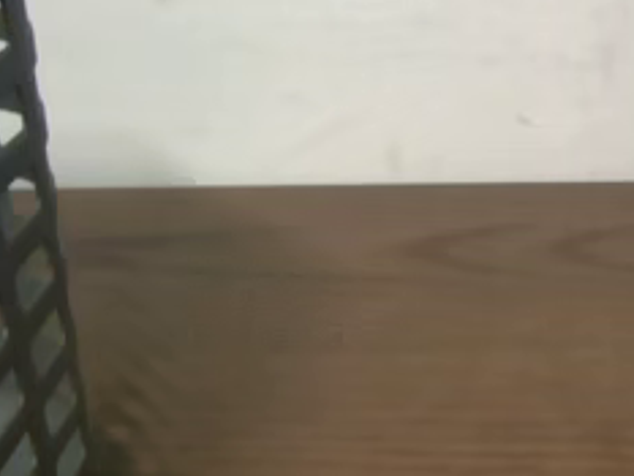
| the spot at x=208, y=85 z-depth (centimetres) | 63.1 |
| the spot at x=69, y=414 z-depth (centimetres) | 35.1 |
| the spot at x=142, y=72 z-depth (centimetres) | 63.4 |
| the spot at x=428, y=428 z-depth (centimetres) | 38.8 |
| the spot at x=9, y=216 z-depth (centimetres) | 29.4 |
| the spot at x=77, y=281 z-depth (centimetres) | 55.2 |
